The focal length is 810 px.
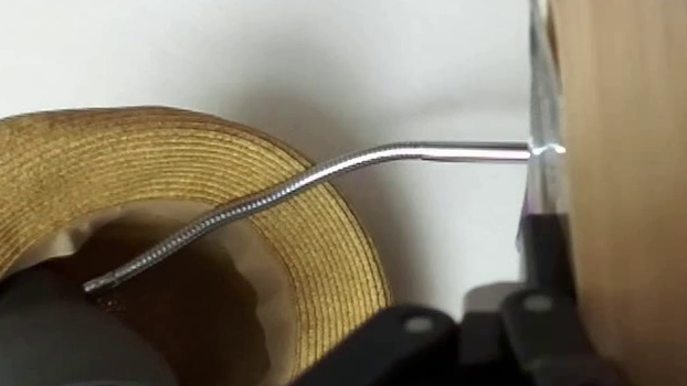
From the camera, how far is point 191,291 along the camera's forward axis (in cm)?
56.9

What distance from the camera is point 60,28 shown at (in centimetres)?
68.4

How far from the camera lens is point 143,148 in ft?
1.640

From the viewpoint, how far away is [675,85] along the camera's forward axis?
0.477 ft

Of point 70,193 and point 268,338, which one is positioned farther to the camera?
point 268,338

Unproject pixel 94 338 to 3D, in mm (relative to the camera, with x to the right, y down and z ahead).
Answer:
(-125, 74, 443)

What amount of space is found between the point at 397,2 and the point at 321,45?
67mm

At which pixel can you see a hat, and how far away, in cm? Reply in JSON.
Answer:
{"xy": [86, 151], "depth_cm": 48.9}

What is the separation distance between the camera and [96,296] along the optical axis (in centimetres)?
52.8

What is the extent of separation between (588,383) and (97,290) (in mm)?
463

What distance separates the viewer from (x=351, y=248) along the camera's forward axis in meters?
0.534

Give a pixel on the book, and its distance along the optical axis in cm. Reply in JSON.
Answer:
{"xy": [644, 140], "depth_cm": 14.3}

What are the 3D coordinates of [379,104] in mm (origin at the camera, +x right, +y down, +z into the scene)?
(28, -68, 617)

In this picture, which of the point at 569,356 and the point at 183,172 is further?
the point at 183,172

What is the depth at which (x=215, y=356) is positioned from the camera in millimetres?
561

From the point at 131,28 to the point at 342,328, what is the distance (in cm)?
31.0

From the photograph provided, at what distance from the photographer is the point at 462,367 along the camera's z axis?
0.118 metres

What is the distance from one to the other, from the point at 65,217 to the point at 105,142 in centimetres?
4.8

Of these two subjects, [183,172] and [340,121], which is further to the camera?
[340,121]
